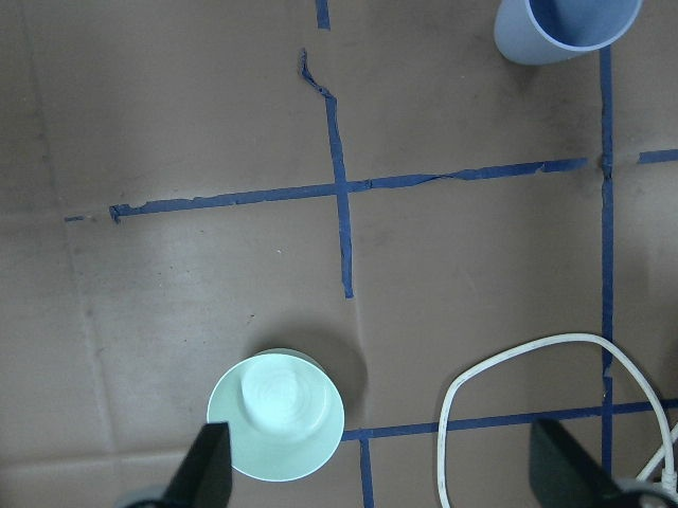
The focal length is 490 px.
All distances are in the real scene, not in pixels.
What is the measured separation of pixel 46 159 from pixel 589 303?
509mm

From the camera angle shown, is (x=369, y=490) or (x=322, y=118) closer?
(x=322, y=118)

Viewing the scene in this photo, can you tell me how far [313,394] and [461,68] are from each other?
0.323m

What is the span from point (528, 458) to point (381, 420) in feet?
0.495

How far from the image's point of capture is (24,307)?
1.485 feet

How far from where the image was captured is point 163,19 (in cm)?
41.0

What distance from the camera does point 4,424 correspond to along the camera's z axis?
47.3 cm

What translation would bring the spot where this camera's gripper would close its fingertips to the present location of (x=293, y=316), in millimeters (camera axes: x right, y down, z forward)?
(-59, 2, 297)

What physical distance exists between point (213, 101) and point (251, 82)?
0.121 ft

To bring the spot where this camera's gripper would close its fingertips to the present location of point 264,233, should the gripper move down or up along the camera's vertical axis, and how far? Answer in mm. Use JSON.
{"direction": "up", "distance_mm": 76}

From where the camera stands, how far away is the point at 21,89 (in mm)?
419

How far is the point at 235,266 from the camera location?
0.448 meters

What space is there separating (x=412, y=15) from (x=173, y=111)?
0.220m

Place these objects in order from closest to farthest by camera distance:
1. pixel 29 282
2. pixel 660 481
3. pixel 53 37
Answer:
1. pixel 53 37
2. pixel 29 282
3. pixel 660 481

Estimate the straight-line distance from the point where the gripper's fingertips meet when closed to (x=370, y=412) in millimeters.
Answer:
328

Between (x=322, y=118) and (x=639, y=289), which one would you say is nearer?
(x=322, y=118)

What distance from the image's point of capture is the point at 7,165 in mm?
430

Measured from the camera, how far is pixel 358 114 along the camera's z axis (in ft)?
1.397

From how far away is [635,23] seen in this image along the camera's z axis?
0.415m

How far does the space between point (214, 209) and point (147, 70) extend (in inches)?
5.09

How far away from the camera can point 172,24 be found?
41.1 centimetres

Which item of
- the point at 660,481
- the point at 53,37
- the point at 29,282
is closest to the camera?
the point at 53,37

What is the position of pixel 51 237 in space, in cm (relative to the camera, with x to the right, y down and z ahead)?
(-26.6, -1.2, 44.2)

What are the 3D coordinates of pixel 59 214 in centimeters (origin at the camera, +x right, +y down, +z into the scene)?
(-25.6, -3.3, 43.8)

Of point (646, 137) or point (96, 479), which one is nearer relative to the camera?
point (646, 137)

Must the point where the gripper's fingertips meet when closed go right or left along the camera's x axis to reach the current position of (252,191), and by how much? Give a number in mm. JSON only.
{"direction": "left", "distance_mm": 93}

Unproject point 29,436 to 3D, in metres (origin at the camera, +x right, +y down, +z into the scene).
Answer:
(-0.309, 0.182, 0.475)
